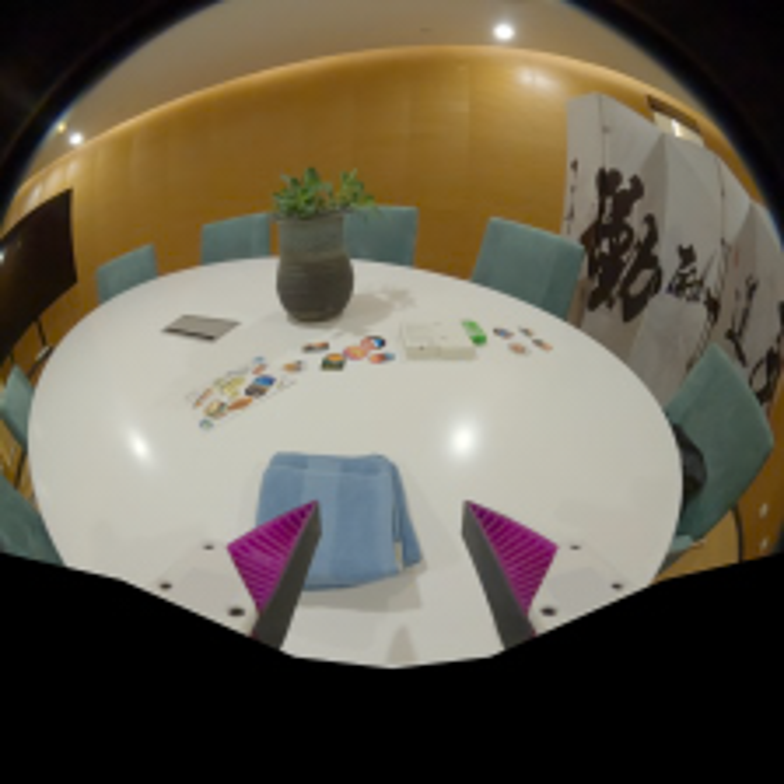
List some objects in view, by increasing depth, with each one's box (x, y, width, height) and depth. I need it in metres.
folded blue cloth: [256, 452, 164, 136], 0.345 m
green plant: [273, 168, 101, 52], 0.537 m
sticker sheet: [186, 357, 115, 73], 0.565 m
dark gray vase: [276, 214, 78, 108], 0.653 m
round colorful sticker: [360, 336, 25, 18], 0.681 m
green plastic object: [462, 318, 24, 28], 0.719 m
gray notebook: [164, 315, 74, 25], 0.765 m
teal chair: [472, 217, 112, 101], 1.140 m
teal chair: [343, 206, 77, 60], 1.488 m
teal chair: [200, 214, 70, 52], 1.489 m

